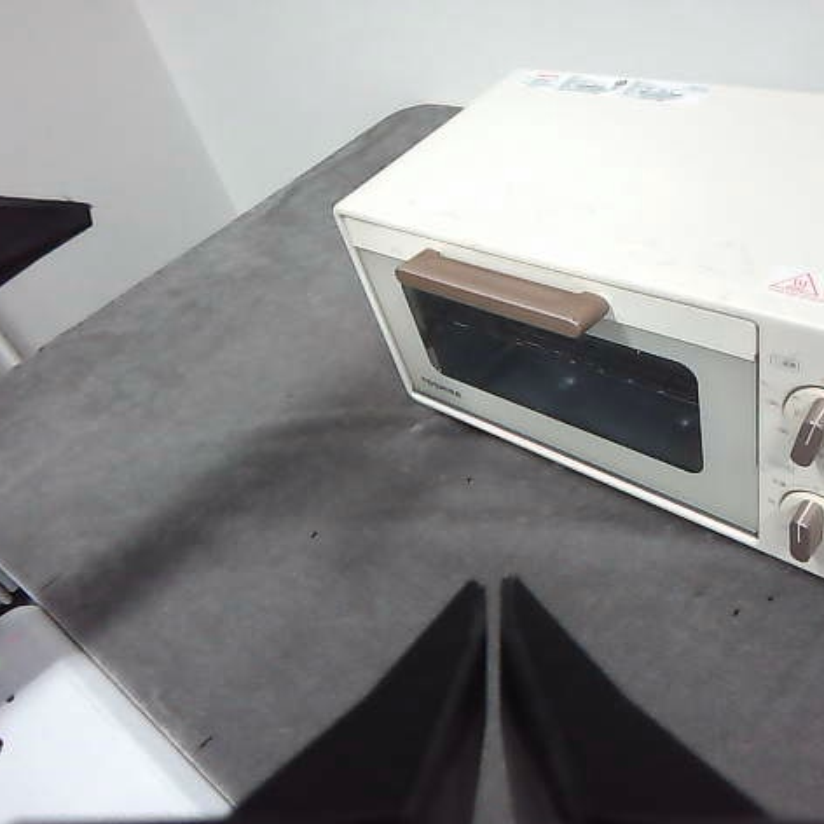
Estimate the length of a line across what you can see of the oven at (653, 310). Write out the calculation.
Real size ≈ 26.9 cm
Edges: (583, 475), (749, 89)
Size in the image = √((749 − 583)² + (475 − 89)²) = 420 px
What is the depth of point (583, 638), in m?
0.48
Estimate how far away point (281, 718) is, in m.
0.49
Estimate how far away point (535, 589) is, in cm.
51.4
